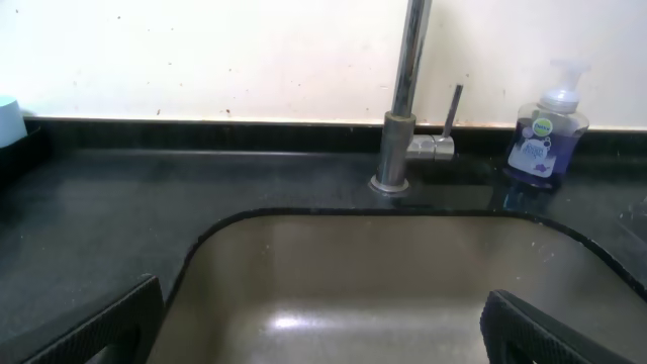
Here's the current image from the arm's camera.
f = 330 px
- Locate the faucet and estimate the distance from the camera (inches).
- 405,96, 15 in
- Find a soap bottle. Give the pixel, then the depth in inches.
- 547,131, 16 in
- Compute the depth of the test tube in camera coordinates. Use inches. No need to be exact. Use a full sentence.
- The camera can't see the test tube from here.
